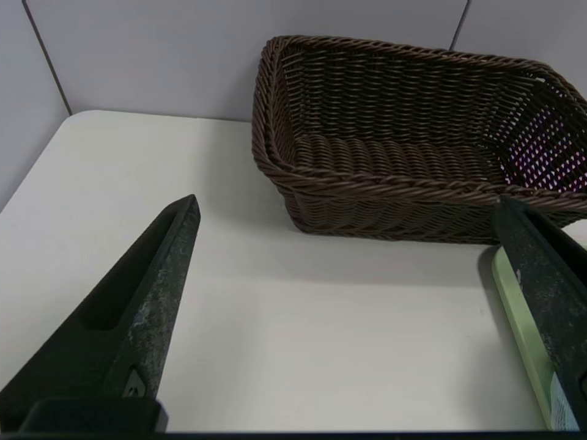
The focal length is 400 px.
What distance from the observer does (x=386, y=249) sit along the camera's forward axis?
1.157 feet

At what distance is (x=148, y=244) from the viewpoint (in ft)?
0.310

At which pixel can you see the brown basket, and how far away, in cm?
(443, 146), 43.2 cm

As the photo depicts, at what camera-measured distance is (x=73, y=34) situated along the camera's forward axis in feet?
1.279

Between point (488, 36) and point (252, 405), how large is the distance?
0.386 metres

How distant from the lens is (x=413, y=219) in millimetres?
318

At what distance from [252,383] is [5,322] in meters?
0.182

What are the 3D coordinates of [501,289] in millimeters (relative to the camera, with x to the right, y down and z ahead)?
(174, 58, 321)

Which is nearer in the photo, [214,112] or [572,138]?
[572,138]

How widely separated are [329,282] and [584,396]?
25.3 cm

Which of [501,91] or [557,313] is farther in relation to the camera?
[501,91]

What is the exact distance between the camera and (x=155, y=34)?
1.268ft

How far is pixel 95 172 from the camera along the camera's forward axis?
0.389m

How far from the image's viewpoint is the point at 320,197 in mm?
271

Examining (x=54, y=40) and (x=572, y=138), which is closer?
(x=572, y=138)

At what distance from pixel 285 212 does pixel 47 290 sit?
20.1 centimetres

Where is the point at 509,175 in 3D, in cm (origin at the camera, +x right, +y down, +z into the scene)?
(22.9, -4.7, 40.6)

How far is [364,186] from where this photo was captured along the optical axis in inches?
10.19
